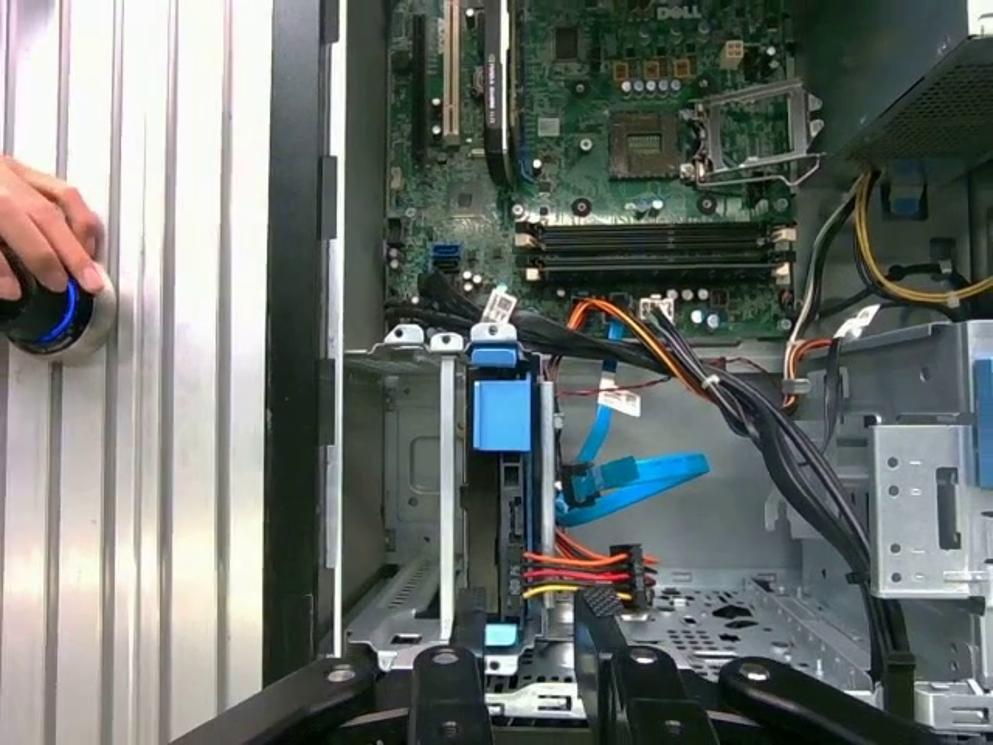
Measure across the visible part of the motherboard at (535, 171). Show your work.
Actual size: about 23.9 cm
Edge pixels: (390, 171), (795, 171)
Size in pixels = 795 - 390 = 405 px
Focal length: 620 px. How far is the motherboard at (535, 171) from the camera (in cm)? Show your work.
Distance from the camera = focal length * actual size / size in pixels = 620 * 23.9 / 405 = 36.6 cm
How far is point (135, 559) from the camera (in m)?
0.41
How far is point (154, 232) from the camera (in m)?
0.41
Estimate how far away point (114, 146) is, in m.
0.42
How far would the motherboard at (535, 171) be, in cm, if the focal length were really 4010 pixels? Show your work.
Distance from the camera = focal length * actual size / size in pixels = 4010 * 23.9 / 405 = 236.6 cm
